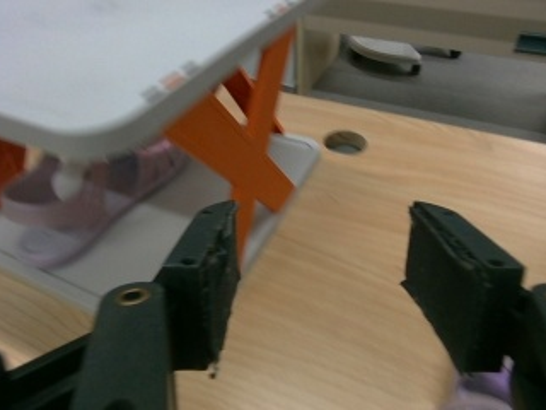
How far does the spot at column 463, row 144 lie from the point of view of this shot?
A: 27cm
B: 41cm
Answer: B
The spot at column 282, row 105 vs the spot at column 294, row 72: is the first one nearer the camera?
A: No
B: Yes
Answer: B
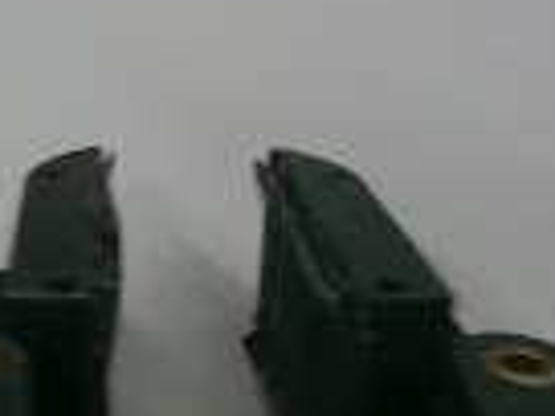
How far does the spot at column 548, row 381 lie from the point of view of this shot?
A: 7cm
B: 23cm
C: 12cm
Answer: A
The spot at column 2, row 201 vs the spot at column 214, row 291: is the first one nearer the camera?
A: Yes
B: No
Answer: B
